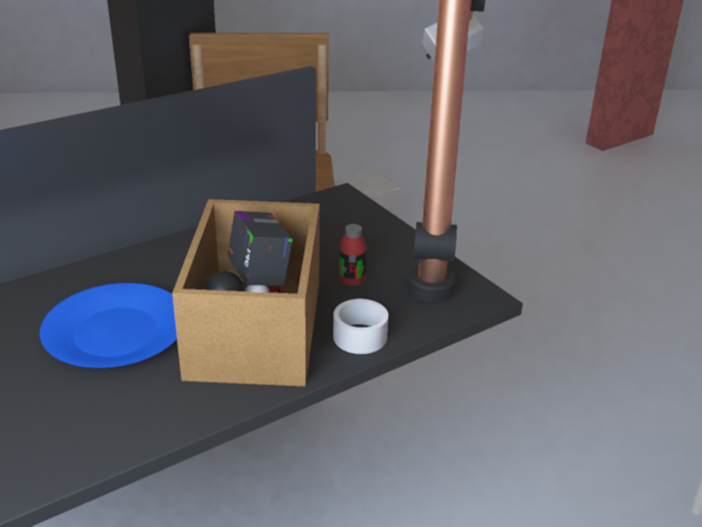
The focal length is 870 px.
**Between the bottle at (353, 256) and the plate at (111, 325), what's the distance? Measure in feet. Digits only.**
1.5

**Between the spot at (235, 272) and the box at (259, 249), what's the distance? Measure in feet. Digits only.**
0.8

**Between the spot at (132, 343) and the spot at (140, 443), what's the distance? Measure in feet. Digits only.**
0.8

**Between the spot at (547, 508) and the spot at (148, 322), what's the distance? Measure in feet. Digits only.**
3.9

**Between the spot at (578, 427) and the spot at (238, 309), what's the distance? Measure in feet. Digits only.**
4.7

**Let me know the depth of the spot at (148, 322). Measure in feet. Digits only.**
5.0

